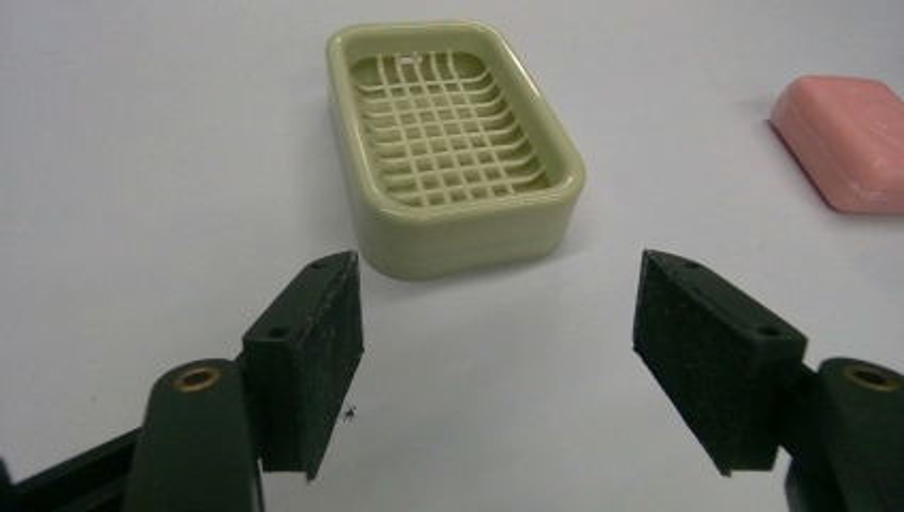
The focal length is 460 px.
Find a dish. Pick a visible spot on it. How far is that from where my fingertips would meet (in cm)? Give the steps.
Where the fingertips would meet: at (491, 287), depth ≈ 11.4 cm
Dish: at (453, 146), depth ≈ 20.3 cm
Ahead = object depth − fingertip depth = 20.3 − 11.4 = 8.9 cm
Right of the fingertips ≈ -0.9 cm
Down from the fingertips ≈ -5.6 cm
Total distance = √(ahead² + right² + down²) = √(8.9² + (-0.9)² + (-5.6)²) = 10.6 cm
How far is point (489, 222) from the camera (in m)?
0.163
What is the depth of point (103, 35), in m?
0.244
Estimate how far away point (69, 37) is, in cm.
24.0
